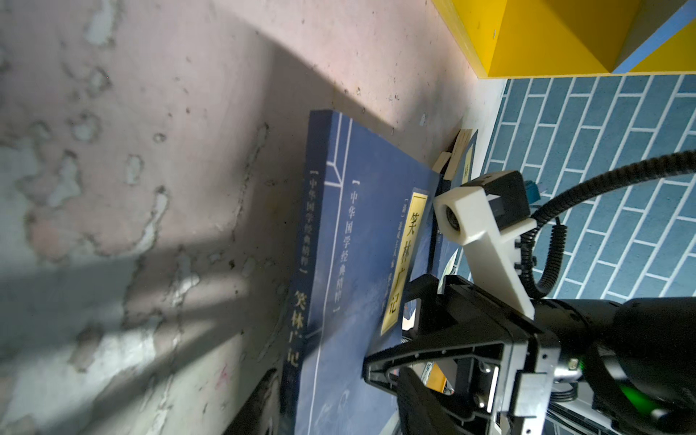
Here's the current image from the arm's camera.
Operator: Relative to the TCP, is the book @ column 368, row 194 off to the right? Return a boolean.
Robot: True
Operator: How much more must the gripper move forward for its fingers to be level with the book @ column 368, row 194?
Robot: Around 1.3 inches.
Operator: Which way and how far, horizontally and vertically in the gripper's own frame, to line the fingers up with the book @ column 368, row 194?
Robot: Right 0.5 inches, then up 2.3 inches.
